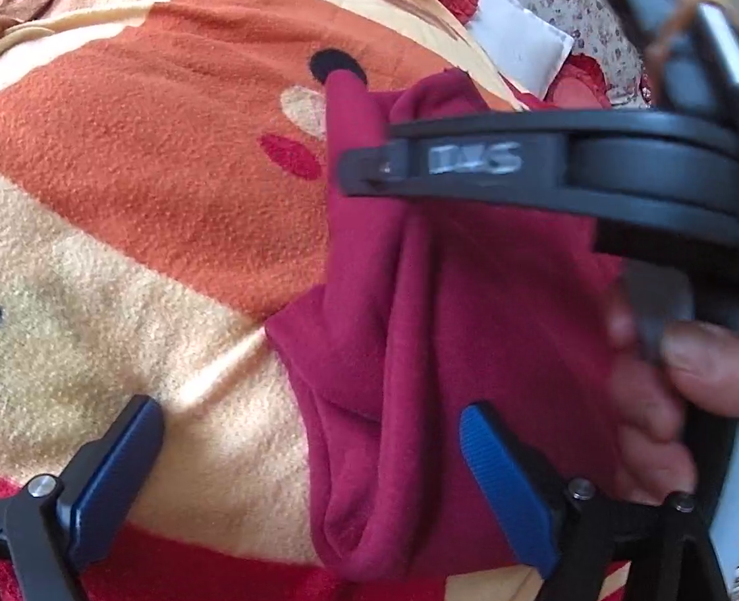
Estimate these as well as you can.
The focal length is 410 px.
range delta the point at (506, 37) minus the point at (211, 232):
49.7 cm
camera range to the point at (354, 430):
11.8 cm
the point at (344, 395) distance from viewpoint:
11.5 cm
camera range to the point at (379, 227):
12.7 cm
shallower of the point at (47, 208) and the point at (294, 240):
the point at (47, 208)
